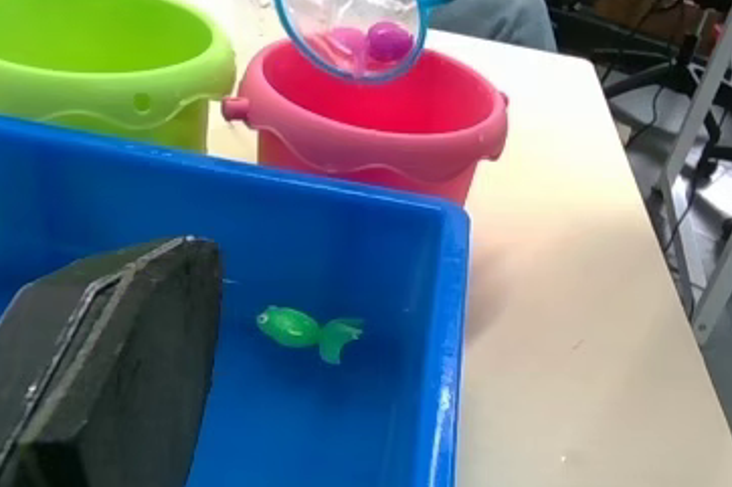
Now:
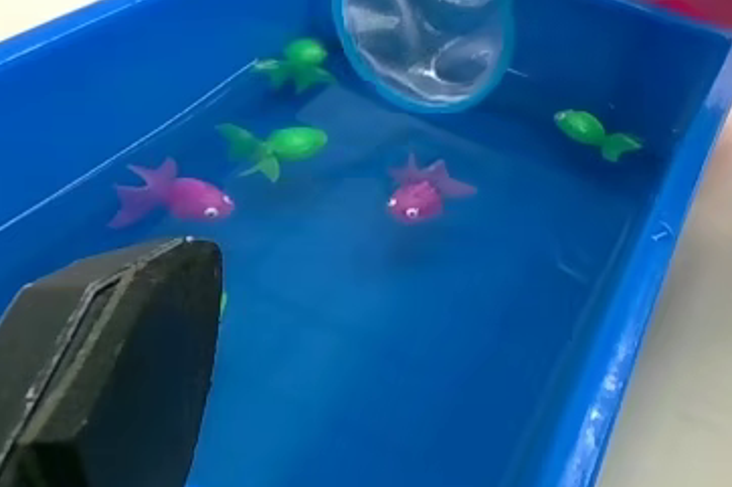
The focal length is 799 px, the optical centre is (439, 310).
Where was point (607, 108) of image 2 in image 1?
[318, 297]
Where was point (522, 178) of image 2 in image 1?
[248, 405]
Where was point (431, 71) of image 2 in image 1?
hidden
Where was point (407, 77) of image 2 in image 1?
hidden
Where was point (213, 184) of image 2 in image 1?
out of view
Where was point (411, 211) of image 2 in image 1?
out of view
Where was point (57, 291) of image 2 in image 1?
on the gripper
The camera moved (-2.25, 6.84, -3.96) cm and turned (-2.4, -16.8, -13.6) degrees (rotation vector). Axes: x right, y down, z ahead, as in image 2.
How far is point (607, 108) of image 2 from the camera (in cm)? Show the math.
Match in image 1: (318, 297)
Lens distortion: small
With the camera's turn undone = (318, 297) rotated by (2.4, 16.8, 13.6) degrees = (562, 263)
Parallax in y = 263 − 108 = 155 px
Pixels from centre = 263 − 310 = -47 px
Depth = (focal length × move down − pixels from centre × move ahead) ÷ parallax = (799 × 6.84 − (-47) × (-3.96)) ÷ 155 = (5465.16 − 186.12) ÷ 155 = 5279.04 ÷ 155 = 34.1 cm
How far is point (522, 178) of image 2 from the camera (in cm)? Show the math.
Match in image 1: (248, 405)
Lens distortion: small
With the camera's turn undone = (248, 405) rotated by (2.4, 16.8, 13.6) degrees = (472, 350)
Parallax in y = 350 − 178 = 172 px
Pixels from centre = 350 − 310 = 40 px
Depth = (focal length × move down − pixels from centre × move ahead) ÷ parallax = (799 × 6.84 − 40 × (-3.96)) ÷ 172 = (5465.16 − (-158.4)) ÷ 172 = 5623.56 ÷ 172 = 32.7 cm
